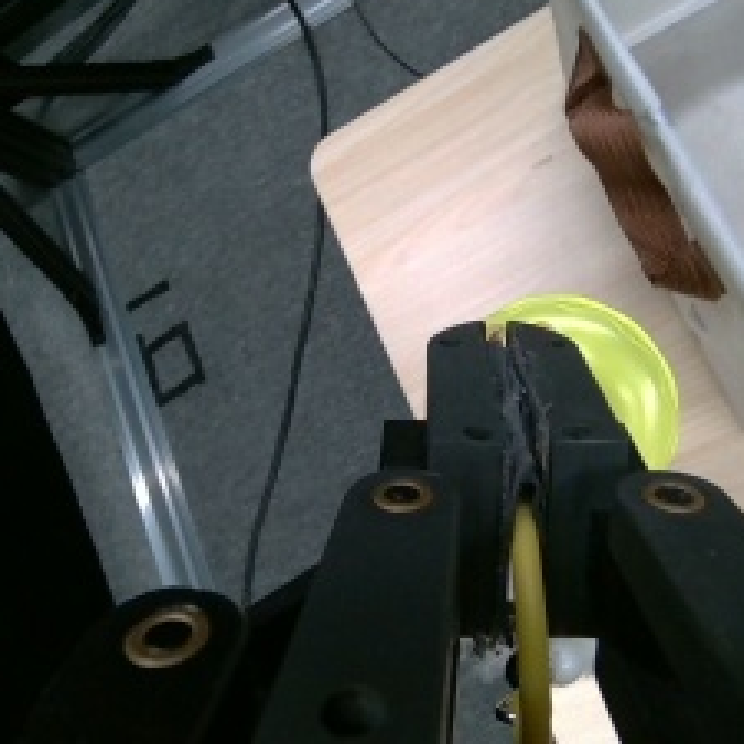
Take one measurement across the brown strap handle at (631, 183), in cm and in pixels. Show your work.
True size ≈ 11.0 cm
Endpoints: (572, 72), (691, 294)
Apparent size = √((691 − 572)² + (294 − 72)²) = 252 px
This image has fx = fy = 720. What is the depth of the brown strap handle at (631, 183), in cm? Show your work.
Depth = focal length × true size / apparent size = 720 × 11.0 / 252 = 31.4 cm
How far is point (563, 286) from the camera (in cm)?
47.4
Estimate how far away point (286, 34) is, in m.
1.315
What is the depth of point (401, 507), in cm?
7.4
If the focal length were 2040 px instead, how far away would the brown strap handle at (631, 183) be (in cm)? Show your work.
Depth = focal length × true size / apparent size = 2040 × 11.0 / 252 = 89.0 cm
